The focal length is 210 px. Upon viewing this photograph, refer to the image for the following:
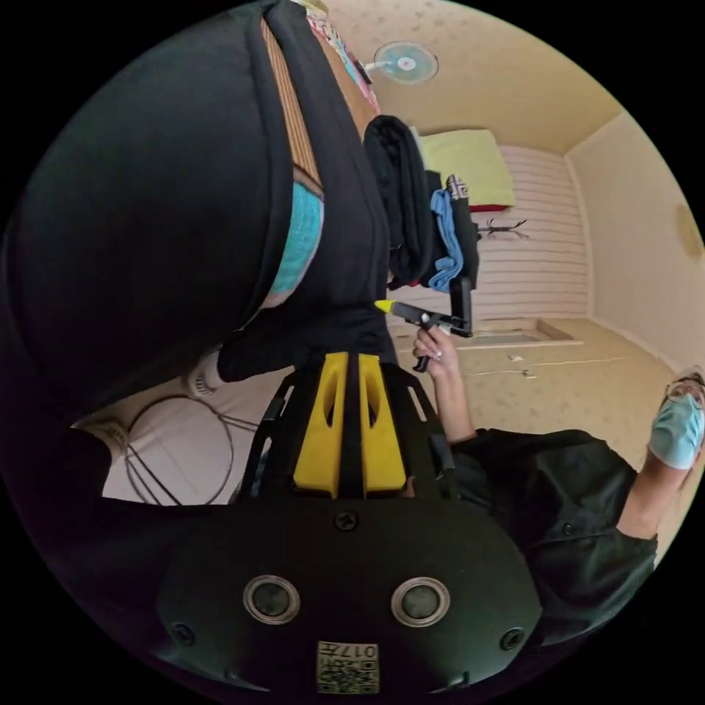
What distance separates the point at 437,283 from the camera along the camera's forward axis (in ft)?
1.928
